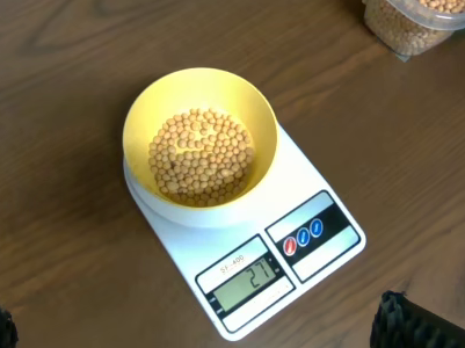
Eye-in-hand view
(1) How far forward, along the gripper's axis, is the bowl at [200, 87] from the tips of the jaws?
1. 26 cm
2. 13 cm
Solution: 1
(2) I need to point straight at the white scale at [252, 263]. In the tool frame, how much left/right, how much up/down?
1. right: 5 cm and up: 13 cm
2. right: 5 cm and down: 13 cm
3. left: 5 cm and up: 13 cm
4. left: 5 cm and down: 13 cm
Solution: 2
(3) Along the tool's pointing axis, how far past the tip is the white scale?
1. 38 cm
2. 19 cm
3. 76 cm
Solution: 2
